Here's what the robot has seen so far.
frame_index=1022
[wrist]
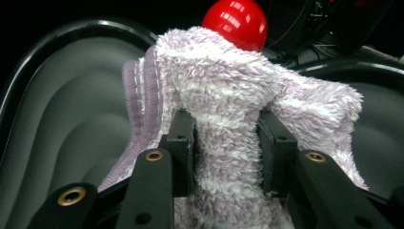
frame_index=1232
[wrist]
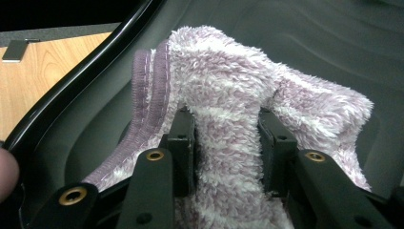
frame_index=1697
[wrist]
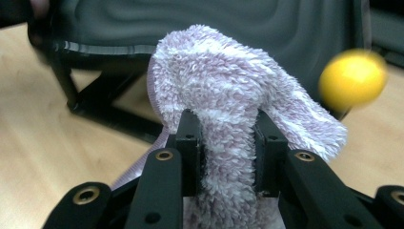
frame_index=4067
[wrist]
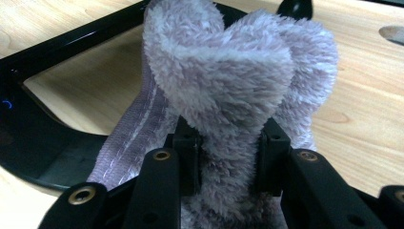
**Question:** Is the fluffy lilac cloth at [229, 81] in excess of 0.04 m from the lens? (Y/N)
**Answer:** Y

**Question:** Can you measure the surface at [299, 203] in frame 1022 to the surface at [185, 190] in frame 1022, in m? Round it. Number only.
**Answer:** 0.04

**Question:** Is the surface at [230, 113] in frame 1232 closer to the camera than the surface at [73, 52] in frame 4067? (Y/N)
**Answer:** Y

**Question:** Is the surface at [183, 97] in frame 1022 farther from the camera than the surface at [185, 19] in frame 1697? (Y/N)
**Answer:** N

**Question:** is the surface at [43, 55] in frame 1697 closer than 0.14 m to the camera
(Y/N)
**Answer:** N

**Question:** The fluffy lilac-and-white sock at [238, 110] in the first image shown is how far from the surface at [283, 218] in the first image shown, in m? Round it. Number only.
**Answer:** 0.05

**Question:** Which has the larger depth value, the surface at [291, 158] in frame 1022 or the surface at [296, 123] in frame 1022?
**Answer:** surface at [296, 123] in frame 1022

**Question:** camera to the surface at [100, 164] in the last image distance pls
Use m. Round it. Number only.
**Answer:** 0.10

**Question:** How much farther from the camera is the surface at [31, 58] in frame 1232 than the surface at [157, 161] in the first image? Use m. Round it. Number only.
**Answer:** 0.24

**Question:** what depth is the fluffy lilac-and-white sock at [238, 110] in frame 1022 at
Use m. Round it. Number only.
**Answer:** 0.09

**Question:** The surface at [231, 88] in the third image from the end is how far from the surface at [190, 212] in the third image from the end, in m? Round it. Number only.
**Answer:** 0.06

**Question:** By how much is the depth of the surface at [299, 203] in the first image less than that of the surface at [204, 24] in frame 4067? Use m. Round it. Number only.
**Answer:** 0.02

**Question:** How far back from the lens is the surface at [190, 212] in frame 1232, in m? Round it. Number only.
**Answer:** 0.08

